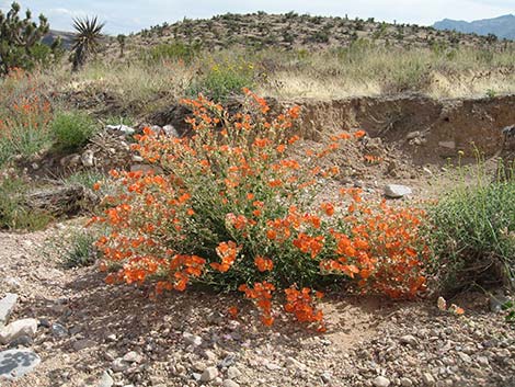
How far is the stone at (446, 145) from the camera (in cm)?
738.3
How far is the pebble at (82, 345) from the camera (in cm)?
312.3
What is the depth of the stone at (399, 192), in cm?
637.1
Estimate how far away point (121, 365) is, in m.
2.90
